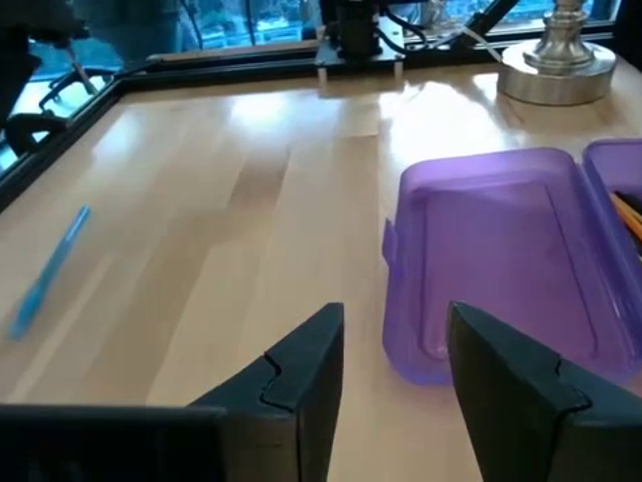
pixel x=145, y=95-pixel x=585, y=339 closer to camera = pixel x=585, y=339
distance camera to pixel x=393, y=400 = 24 cm
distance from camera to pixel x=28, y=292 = 35 cm
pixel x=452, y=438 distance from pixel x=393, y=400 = 4 cm
